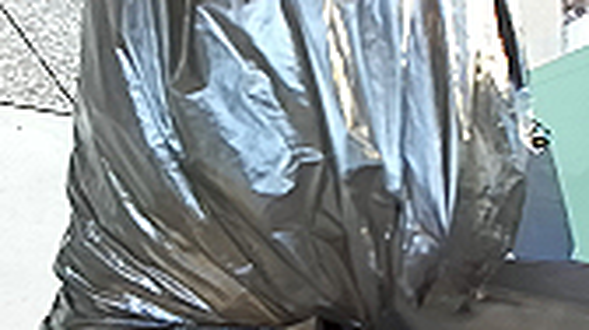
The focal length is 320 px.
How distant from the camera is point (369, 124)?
5.03 inches

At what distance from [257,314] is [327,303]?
0.033 m

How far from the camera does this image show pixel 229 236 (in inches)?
5.47

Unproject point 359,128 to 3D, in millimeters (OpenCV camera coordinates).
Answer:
(26, -15, 128)

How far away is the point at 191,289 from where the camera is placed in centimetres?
14.7

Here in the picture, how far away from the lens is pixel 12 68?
24.38 inches

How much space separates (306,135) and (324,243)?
0.046 meters

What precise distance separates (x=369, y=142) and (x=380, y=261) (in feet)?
0.162

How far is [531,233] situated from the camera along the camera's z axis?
55.7cm

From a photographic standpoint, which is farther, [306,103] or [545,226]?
[545,226]

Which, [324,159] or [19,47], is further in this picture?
[19,47]

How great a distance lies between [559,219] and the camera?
22.99 inches

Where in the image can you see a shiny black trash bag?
[254,212]

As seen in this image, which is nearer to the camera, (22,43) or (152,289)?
(152,289)

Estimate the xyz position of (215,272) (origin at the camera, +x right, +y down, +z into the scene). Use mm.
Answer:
(-35, 48, 143)

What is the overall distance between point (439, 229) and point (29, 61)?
815 millimetres

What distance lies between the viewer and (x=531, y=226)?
0.561 m

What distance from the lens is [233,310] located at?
146 millimetres
